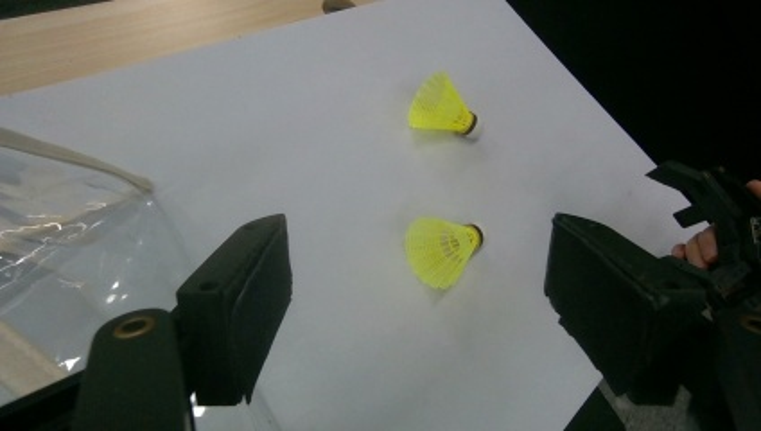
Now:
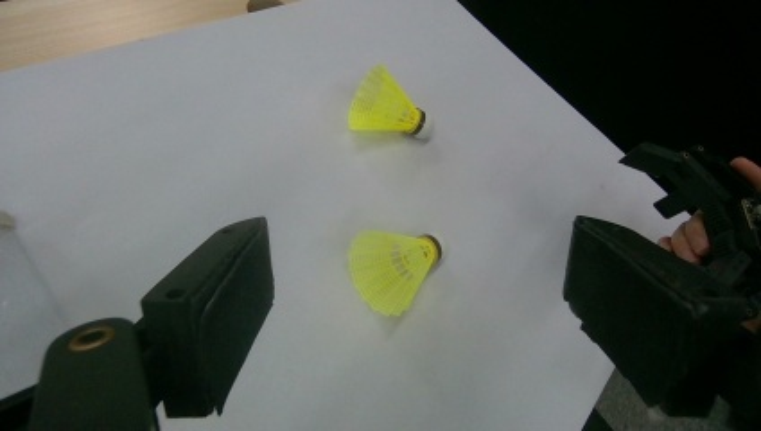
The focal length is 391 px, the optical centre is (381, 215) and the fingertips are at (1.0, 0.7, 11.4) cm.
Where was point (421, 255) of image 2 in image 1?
[467, 241]
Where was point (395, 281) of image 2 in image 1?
[442, 260]
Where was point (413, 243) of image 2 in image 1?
[460, 230]
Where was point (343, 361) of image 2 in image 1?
[396, 322]
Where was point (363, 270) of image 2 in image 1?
[416, 249]
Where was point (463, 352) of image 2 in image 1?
[495, 323]
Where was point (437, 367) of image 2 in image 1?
[472, 333]
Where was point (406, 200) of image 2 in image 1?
[454, 192]
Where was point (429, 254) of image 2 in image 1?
[473, 240]
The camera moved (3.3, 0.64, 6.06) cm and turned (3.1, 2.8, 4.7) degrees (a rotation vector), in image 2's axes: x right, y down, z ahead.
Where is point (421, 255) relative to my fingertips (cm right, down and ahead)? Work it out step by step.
Match in image 1: (467, 241)
Lens distortion: small
Without the rotation = (467, 241) rotated by (-3.1, -2.8, -4.7) degrees = (450, 256)
Parallax in x = 450 − 421 = 29 px
Pixels from centre = 450 − 381 = 69 px
Depth = (focal length × move right − pixels from centre × move ahead) ÷ parallax = (391 × 3.3 − 69 × 6.06) ÷ 29 = (1290.3 − 418.14) ÷ 29 = 872.16 ÷ 29 = 30.1 cm
Right of the camera = (x − centre x) × depth ÷ focal length = (421 − 381) × 30.1 ÷ 391 = 3.1 cm
Down from the camera = (y − centre y) × depth ÷ focal length = (255 − 215) × 30.1 ÷ 391 = 3.1 cm
Offset = (right, down, depth) − fingertips = (3.1, 3.1, 30.1) − (1.0, 0.7, 11.4) = (2.1, 2.4, 18.7) cm
If I closed now, would that point be between the fingertips? no
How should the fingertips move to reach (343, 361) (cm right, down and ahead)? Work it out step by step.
Match in image 1: (396, 322)
Lens distortion: small
Without the rotation = (396, 322) rotated by (-3.1, -2.8, -4.7) degrees = (387, 344)
Parallax in x = 387 − 343 = 44 px
Pixels from centre = 387 − 381 = 6 px
Depth = (focal length × move right − pixels from centre × move ahead) ÷ parallax = (391 × 3.3 − 6 × 6.06) ÷ 44 = (1290.3 − 36.36) ÷ 44 = 1253.94 ÷ 44 = 28.5 cm
Right of the camera = (x − centre x) × depth ÷ focal length = (343 − 381) × 28.5 ÷ 391 = -2.8 cm
Down from the camera = (y − centre y) × depth ÷ focal length = (361 − 215) × 28.5 ÷ 391 = 10.6 cm
Offset = (right, down, depth) − fingertips = (-2.8, 10.6, 28.5) − (1.0, 0.7, 11.4) = (-3.8, 9.9, 17.1) cm
If I closed now, would that point be between the fingertips? no
